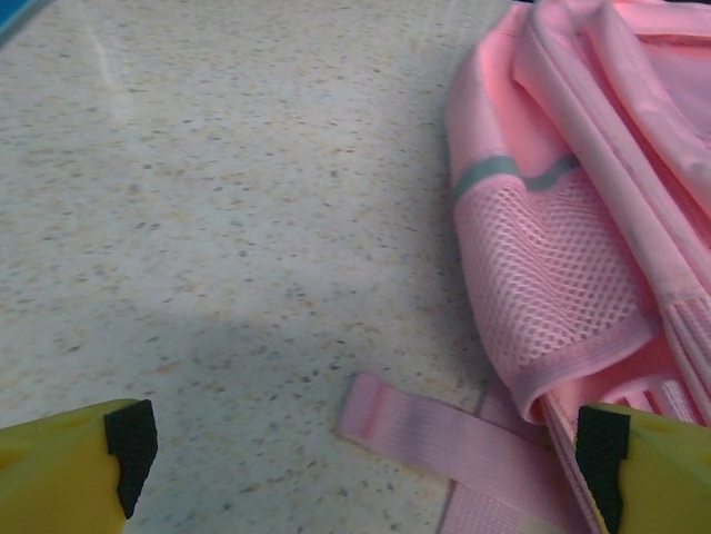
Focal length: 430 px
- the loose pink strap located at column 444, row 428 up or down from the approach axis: down
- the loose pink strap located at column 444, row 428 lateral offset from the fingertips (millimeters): right 33
